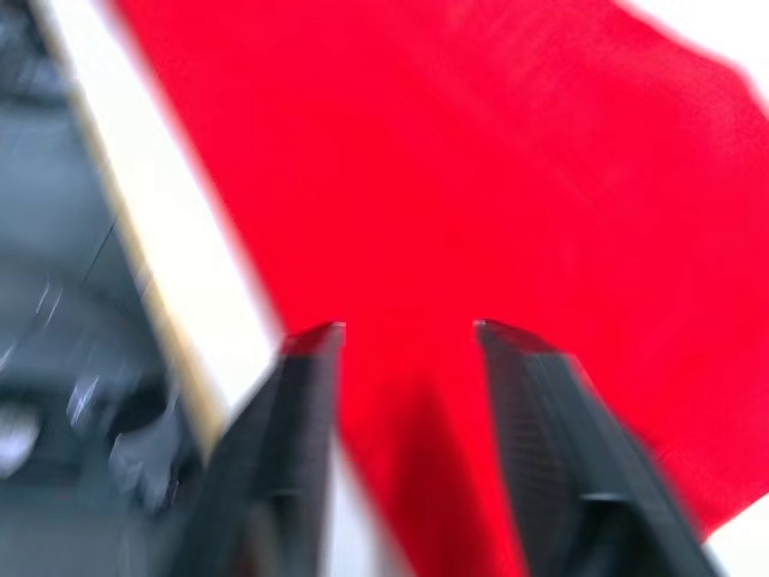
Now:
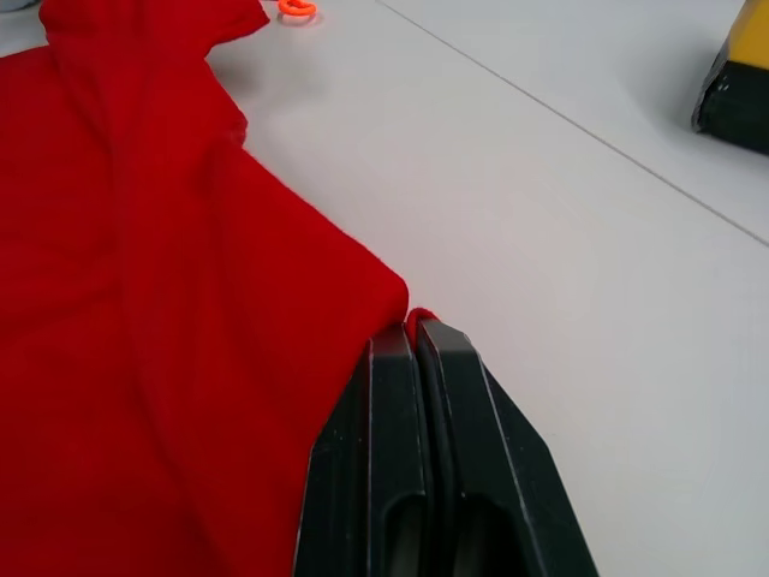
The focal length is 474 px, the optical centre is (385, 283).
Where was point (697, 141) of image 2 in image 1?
out of view
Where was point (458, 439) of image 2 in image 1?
on the gripper
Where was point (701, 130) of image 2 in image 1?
out of view
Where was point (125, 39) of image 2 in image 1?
out of view
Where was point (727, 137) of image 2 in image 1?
out of view
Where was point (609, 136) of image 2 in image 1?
out of view
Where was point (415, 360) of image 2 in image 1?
on the gripper
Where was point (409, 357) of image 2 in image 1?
on the gripper
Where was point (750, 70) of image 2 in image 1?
out of view
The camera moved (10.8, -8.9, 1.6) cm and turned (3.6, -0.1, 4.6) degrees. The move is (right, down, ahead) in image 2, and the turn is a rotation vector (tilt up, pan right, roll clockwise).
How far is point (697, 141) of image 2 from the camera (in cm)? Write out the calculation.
In image 1: out of view, so can't triangulate
Estimated depth ≈ 26.3 cm
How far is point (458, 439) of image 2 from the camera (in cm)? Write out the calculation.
In image 1: it moves with the camera, so can't triangulate
Estimated depth ≈ 6.0 cm
